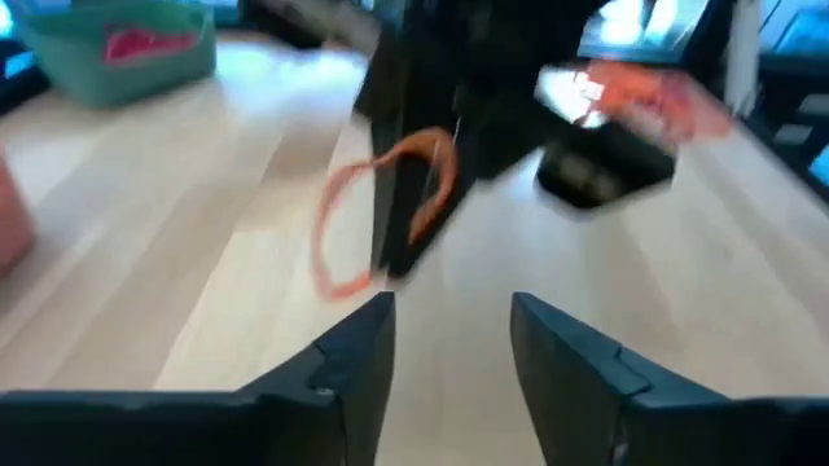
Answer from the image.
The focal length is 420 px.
**Distance between end-effector fingertips and the teal basket @ 58,45 in mm? Leave out the unit.**
408

